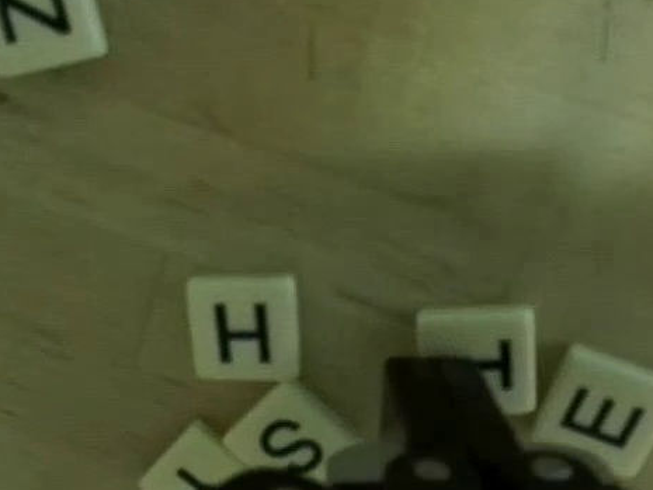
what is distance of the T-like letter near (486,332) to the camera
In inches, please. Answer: 6.8 inches
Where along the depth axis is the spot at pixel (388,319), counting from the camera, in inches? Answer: 6.9 inches
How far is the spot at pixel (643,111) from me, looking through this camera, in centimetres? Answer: 15.9 centimetres
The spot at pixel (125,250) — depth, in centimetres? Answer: 17.8 centimetres
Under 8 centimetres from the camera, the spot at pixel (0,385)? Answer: no
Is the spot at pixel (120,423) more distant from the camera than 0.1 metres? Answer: yes
